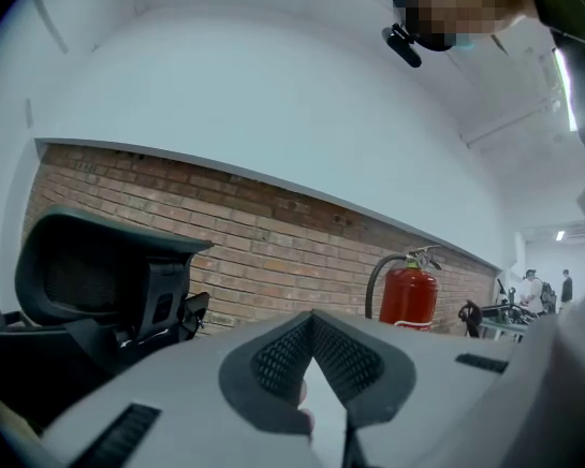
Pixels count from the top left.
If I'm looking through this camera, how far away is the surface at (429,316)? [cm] Somewhere near 26.4 cm.
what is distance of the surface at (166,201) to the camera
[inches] That's 25.8 in.
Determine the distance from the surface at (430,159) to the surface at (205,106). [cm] Estimated: 142.3 cm.
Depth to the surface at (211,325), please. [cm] I'd estimate 65.0 cm.
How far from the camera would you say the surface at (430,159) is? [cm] About 86.5 cm.
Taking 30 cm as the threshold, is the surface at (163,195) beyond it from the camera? Yes
